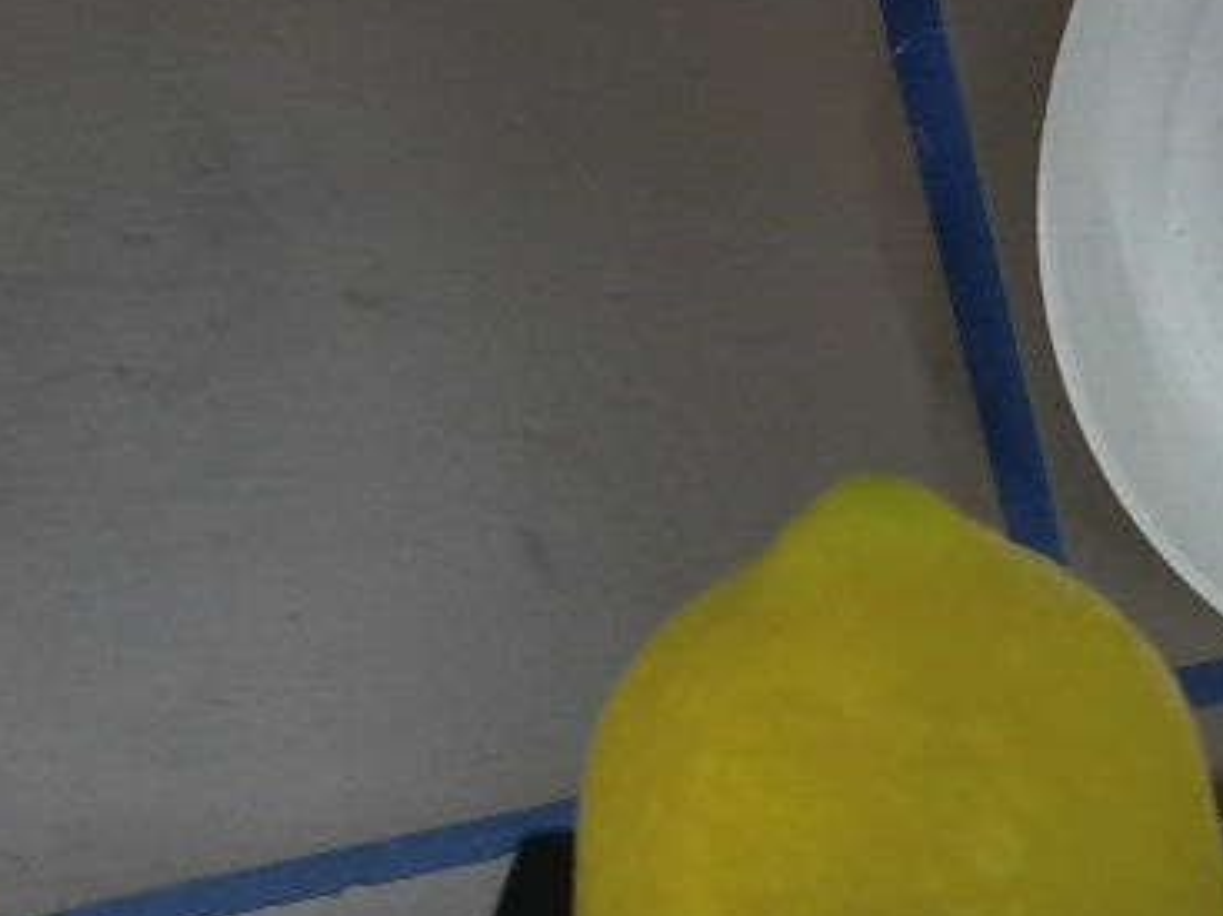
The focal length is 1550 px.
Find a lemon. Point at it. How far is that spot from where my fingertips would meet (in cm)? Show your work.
Where the fingertips would meet: at (883, 907), depth ≈ 16.0 cm
Lemon: at (901, 901), depth ≈ 12.0 cm
Ahead = object depth − fingertip depth = 12.0 − 16.0 = -4.0 cm
Right of the fingertips ≈ -0.2 cm
Down from the fingertips ≈ -1.5 cm
Distance = √(ahead² + right² + down²) = √((-4.0)² + (-0.2)² + (-1.5)²) = 4.3 cm
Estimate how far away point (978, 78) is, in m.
0.27
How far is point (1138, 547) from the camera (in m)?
0.30
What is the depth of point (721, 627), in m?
0.14
